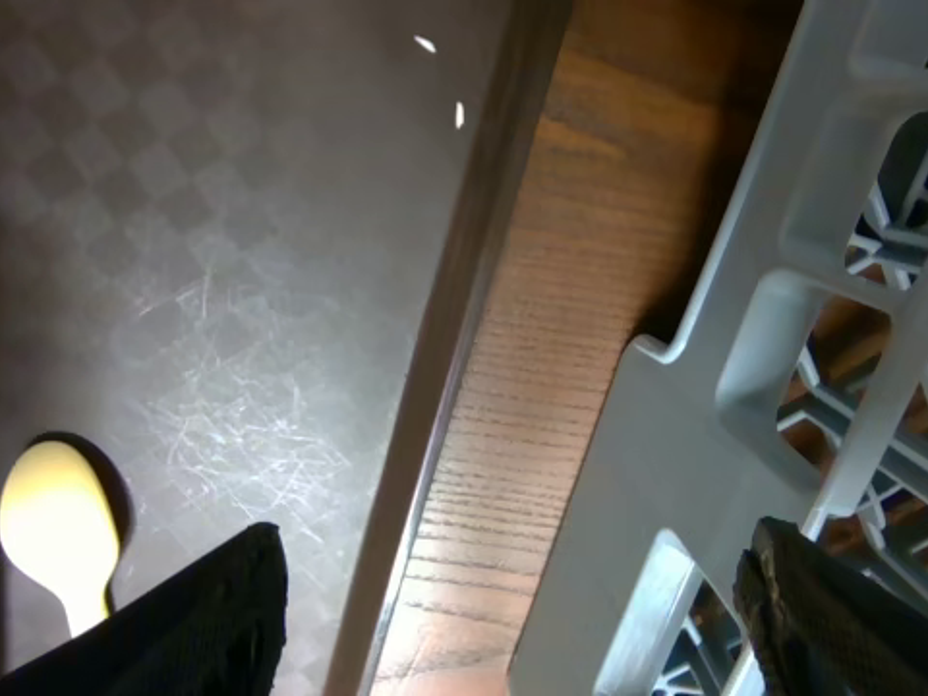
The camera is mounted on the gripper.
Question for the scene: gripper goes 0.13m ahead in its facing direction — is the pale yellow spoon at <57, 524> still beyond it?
no
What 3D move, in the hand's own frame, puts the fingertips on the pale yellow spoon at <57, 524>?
You'd move 14.2cm left, 6.2cm down and 8.2cm forward.
